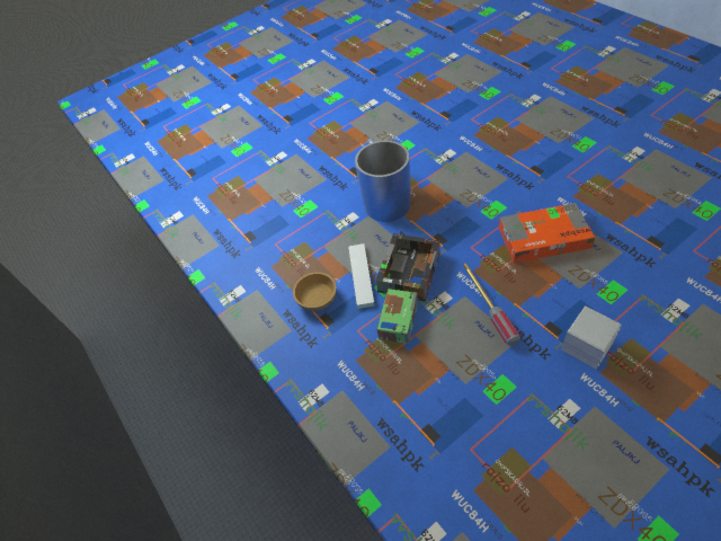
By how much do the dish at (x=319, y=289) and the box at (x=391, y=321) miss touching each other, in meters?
0.064
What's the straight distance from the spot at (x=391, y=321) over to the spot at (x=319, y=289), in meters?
0.116
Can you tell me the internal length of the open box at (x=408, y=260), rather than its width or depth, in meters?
0.064
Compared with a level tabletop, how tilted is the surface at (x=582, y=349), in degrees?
90
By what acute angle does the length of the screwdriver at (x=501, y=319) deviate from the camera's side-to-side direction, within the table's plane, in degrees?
70
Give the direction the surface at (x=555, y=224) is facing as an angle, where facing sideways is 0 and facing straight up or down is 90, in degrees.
90
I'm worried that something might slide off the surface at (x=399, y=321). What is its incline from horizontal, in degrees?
0
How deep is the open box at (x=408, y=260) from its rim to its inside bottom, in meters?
0.018
